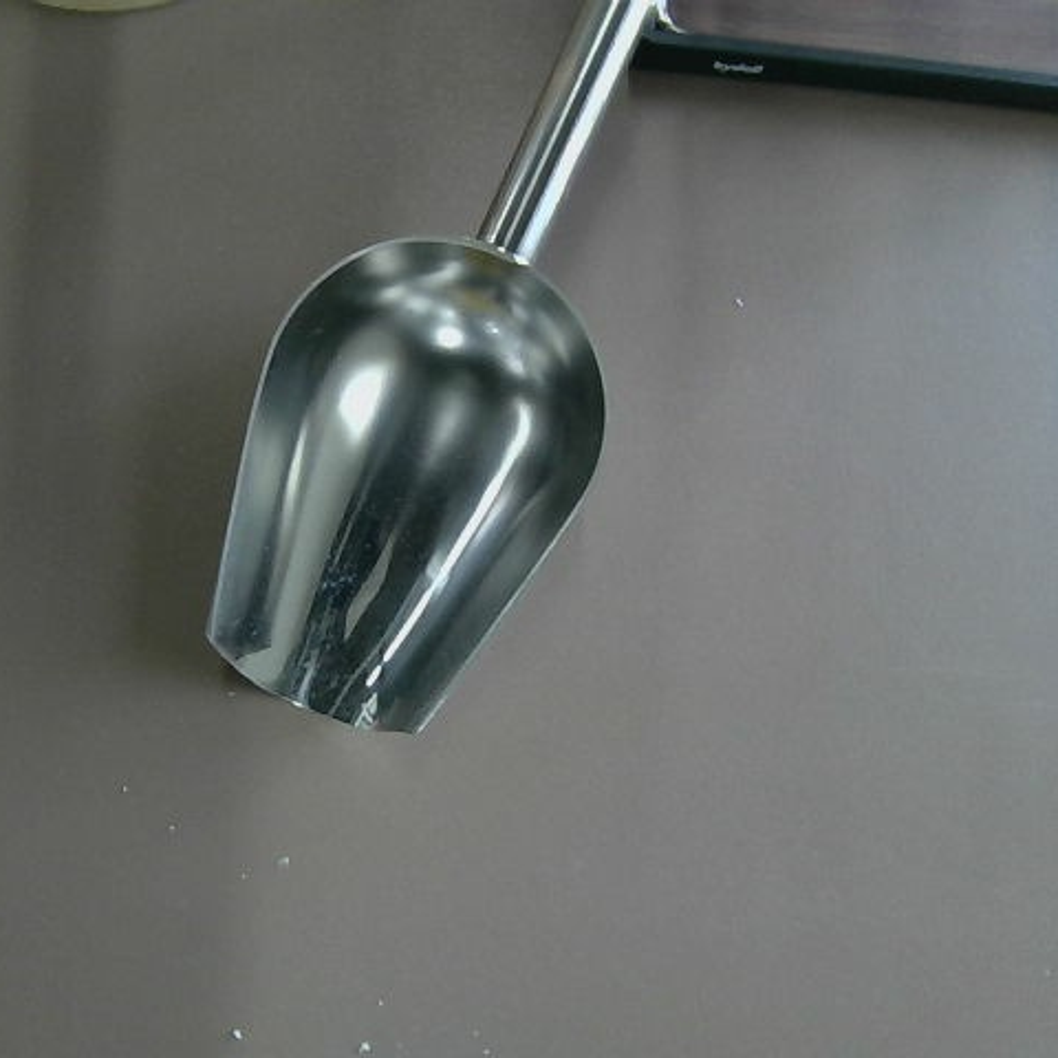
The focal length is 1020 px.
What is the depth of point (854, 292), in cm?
33.1
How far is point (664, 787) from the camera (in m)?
0.33
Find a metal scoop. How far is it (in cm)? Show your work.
Location: (411, 519)
Opposite edges: (292, 309), (602, 387)
Size in pixels = sqrt((602 - 292)**2 + (387 - 309)**2) = 320 px
Physical size ~ 9.1 cm
Distance from the camera = focal length * physical size / size in pixels = 1020 * 9.1 / 320 = 29.0 cm
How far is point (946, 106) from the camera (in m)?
0.33
